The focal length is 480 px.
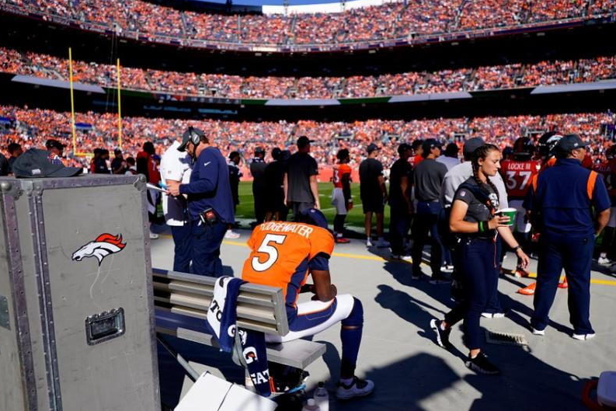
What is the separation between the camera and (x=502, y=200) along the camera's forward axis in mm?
5095

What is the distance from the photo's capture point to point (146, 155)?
1000 centimetres

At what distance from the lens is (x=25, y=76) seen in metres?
32.1

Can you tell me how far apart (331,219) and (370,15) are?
120 feet

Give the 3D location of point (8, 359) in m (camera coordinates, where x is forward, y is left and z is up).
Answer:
(2.22, 1.45, -0.74)

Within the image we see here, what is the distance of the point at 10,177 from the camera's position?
7.66ft

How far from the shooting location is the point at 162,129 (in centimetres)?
3942

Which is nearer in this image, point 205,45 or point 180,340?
point 180,340

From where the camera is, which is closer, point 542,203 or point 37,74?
point 542,203

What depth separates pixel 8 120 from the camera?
101ft

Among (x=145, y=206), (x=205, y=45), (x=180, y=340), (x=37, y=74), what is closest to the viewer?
(x=145, y=206)

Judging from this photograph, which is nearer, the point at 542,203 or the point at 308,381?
the point at 308,381

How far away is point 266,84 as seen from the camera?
146 feet

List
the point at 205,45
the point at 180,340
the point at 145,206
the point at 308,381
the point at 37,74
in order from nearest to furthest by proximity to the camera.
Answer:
the point at 145,206 → the point at 308,381 → the point at 180,340 → the point at 37,74 → the point at 205,45

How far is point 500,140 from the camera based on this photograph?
34.7 meters

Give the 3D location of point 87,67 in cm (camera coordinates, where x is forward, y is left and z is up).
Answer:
(3699, 1734, 1085)

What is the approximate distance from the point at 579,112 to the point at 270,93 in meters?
24.5

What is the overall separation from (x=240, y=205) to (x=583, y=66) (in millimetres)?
29710

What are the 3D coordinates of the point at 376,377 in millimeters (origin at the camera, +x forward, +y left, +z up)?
(3916, -563, -1421)

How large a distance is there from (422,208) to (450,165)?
862 millimetres

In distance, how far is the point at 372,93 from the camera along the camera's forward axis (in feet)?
137

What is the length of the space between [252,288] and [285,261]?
0.31 m

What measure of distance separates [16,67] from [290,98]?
2162 centimetres
